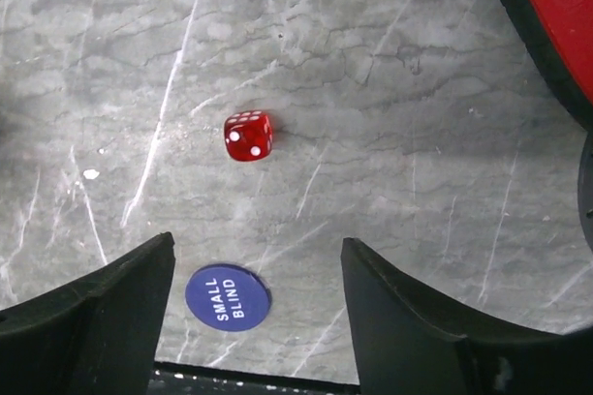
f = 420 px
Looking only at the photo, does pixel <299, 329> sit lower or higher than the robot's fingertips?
Lower.
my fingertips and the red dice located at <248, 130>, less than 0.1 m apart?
Yes.
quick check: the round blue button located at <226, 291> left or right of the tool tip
left
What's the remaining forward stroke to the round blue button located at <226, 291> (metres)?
0.026
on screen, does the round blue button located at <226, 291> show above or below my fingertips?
Below.
